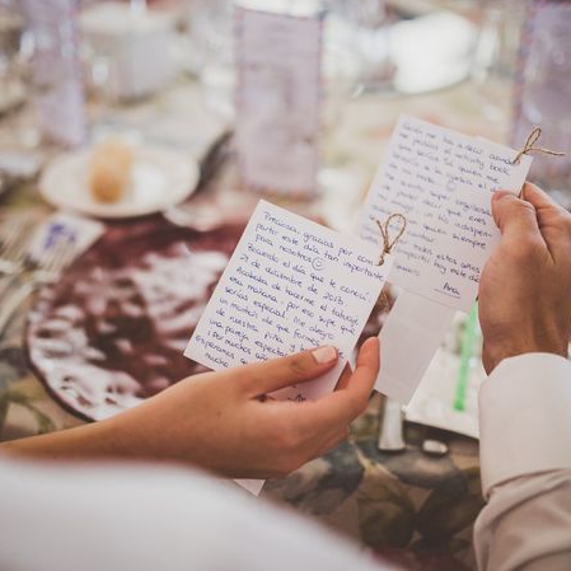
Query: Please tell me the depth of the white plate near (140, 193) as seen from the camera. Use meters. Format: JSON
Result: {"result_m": 1.102}
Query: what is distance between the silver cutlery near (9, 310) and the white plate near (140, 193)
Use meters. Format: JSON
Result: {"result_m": 0.227}
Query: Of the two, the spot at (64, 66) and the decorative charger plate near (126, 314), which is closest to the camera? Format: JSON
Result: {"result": "decorative charger plate near (126, 314)"}
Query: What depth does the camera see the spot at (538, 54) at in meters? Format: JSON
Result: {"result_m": 1.098}
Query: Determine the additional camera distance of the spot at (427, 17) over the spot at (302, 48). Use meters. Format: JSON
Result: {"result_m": 0.556}
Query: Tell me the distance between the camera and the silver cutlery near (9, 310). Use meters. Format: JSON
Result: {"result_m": 0.924}
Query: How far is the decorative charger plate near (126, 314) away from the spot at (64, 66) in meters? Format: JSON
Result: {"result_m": 0.369}
